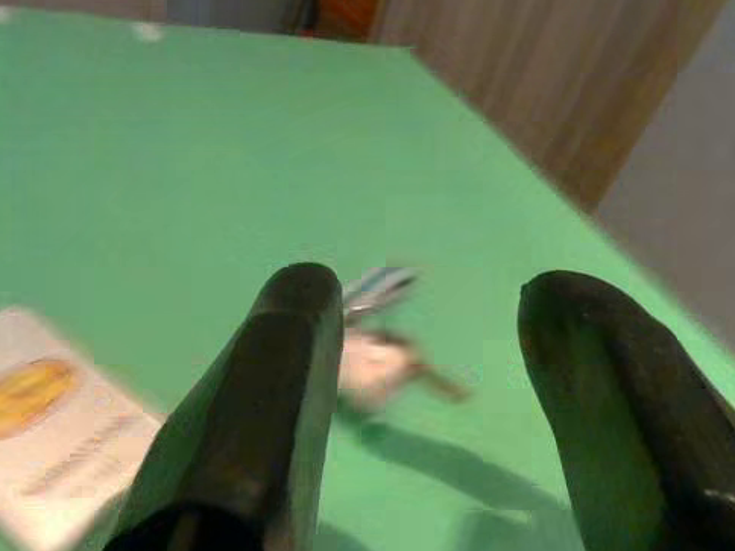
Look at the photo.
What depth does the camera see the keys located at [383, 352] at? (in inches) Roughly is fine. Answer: about 9 in
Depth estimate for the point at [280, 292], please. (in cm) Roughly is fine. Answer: about 8 cm
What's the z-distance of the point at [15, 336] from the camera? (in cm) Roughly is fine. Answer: about 22 cm
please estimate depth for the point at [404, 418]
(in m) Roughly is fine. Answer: about 0.24 m
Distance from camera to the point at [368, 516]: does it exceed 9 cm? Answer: yes
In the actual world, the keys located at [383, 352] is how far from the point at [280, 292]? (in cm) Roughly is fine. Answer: about 16 cm
